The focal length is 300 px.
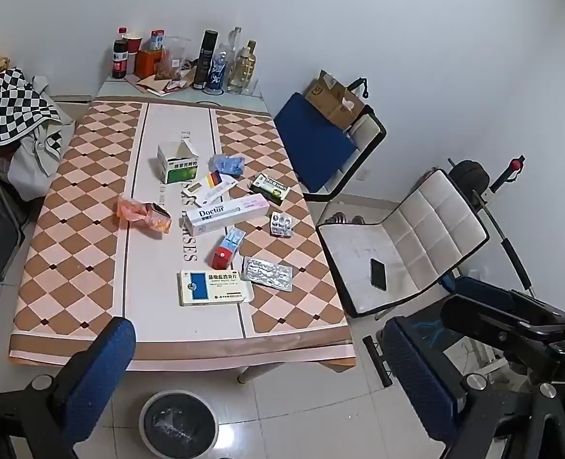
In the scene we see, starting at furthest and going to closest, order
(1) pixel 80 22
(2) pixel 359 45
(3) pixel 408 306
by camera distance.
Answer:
(3) pixel 408 306 → (2) pixel 359 45 → (1) pixel 80 22

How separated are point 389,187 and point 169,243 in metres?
2.001

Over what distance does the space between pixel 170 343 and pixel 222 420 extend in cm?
76.9

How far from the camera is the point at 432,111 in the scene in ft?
5.584

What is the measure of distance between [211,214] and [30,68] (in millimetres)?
1272

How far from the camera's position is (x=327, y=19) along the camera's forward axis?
1.147 meters

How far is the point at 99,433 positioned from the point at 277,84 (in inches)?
69.10

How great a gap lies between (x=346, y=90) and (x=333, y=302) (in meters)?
1.038

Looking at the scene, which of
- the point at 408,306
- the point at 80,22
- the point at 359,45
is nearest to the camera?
the point at 80,22

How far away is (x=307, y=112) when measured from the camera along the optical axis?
4.759ft

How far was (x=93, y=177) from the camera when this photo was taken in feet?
2.219

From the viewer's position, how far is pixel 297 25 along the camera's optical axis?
1.156 meters

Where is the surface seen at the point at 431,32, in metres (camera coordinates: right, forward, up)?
(0.844, 1.235, 1.078)

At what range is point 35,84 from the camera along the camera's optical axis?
92.2 cm

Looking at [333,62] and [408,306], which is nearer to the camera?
[333,62]

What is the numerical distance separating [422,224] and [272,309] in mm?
1018

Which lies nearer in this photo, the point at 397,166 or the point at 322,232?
the point at 322,232

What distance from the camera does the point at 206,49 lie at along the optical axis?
3.403ft

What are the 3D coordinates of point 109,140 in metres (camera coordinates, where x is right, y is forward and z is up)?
(-0.531, 0.786, 0.282)

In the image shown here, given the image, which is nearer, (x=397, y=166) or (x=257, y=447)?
(x=257, y=447)

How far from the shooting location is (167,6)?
938 millimetres

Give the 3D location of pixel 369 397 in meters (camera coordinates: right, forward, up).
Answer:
(0.475, 1.347, -0.872)

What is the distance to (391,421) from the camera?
1287mm
